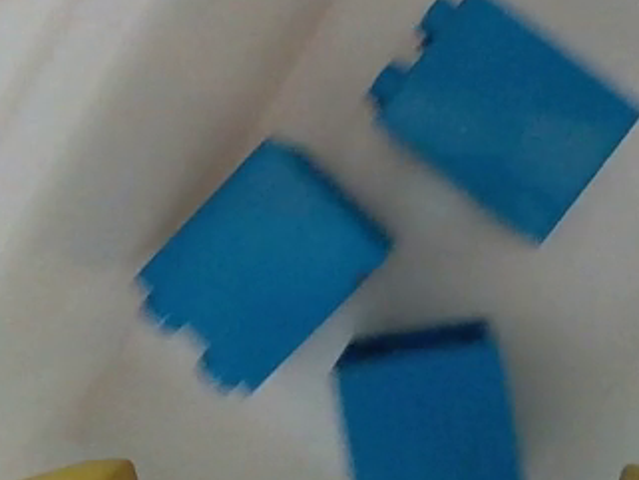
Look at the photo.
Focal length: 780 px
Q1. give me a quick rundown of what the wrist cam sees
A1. Three blue toy bricks are lying spread out on a pale, whitish surface, and one of them is cut off by the bottom edge. The image is a bit blurry. Yellow tips, likely the gripper's fingers, just show at the bottom left and bottom right corners.

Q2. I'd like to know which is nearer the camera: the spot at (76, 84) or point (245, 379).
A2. The spot at (76, 84).

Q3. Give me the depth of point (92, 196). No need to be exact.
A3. Approximately 12 cm.

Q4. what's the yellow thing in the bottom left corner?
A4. It looks like the tip of one of the gripper's fingers.

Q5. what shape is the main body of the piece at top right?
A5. It's a roughly rectangular block with small studs sticking out of one end.

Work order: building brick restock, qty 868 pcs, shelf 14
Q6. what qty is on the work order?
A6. 868 pcs

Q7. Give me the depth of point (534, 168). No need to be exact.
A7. Approximately 14 cm.

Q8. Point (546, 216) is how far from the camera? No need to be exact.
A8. Approximately 14 cm.

